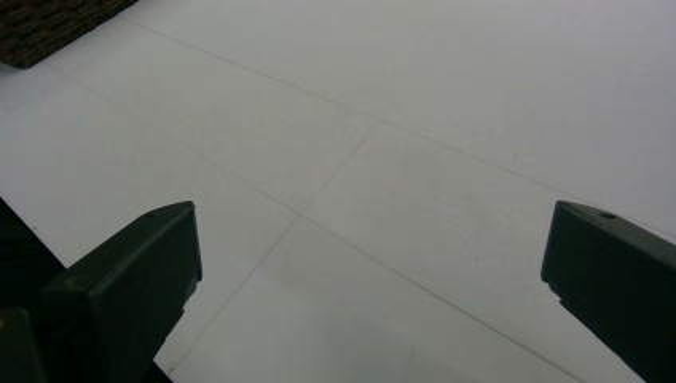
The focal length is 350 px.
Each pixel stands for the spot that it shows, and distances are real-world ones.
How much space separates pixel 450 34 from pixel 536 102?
0.10 meters

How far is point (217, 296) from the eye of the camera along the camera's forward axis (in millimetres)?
193

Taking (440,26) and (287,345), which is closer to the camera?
(287,345)

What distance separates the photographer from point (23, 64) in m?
0.35

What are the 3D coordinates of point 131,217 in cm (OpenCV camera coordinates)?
(-13.8, 1.8, 23.1)

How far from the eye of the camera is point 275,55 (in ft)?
1.03

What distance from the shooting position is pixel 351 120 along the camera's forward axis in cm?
25.5

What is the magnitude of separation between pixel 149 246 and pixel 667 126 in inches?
11.51

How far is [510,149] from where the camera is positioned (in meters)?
0.22

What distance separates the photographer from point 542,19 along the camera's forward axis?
11.59 inches

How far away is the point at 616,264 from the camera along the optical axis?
0.07 meters

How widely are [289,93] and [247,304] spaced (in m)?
0.17

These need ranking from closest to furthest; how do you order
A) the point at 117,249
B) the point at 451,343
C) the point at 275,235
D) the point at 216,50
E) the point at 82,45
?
the point at 117,249 → the point at 451,343 → the point at 275,235 → the point at 216,50 → the point at 82,45

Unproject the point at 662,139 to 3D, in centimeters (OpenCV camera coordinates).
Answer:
(20.1, -3.2, 21.3)

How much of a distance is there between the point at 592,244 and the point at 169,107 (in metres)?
0.30

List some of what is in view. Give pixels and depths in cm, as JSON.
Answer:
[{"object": "basket", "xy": [48, 24], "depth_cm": 35.5}]

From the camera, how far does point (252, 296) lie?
19.1 cm

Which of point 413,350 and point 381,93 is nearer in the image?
point 413,350
